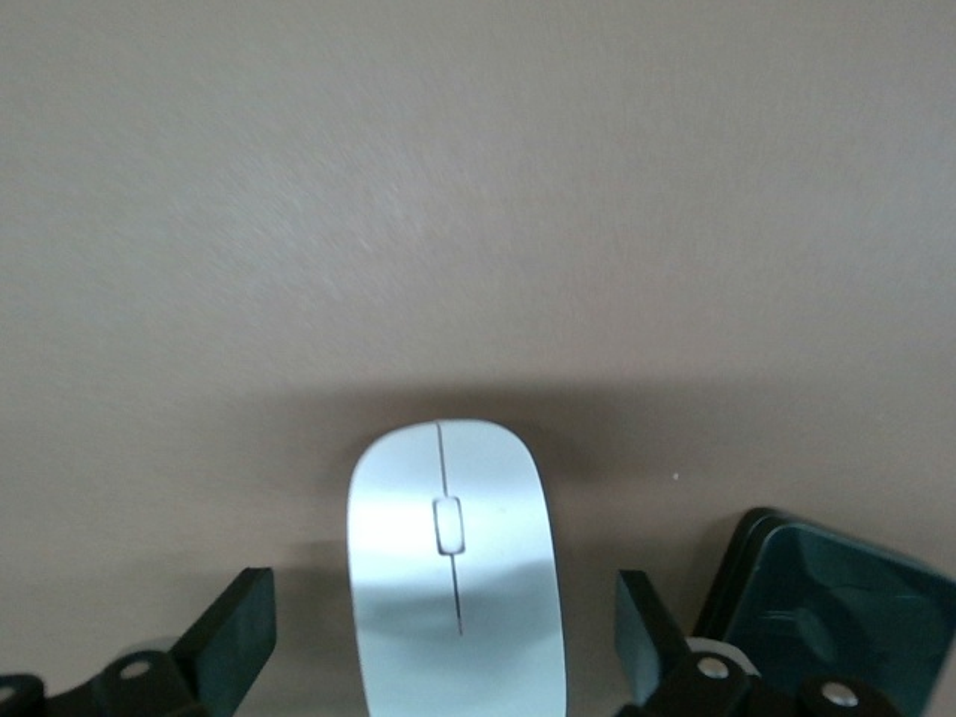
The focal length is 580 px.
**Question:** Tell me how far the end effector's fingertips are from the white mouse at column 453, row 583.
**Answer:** 0.3 centimetres

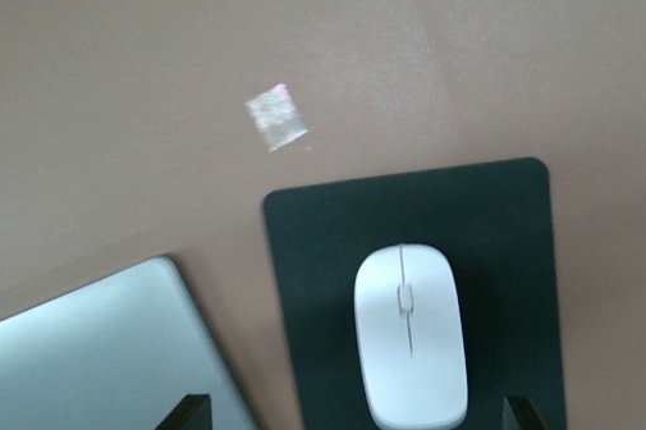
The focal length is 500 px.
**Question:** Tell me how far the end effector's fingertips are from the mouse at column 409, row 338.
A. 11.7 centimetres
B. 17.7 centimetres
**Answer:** A.

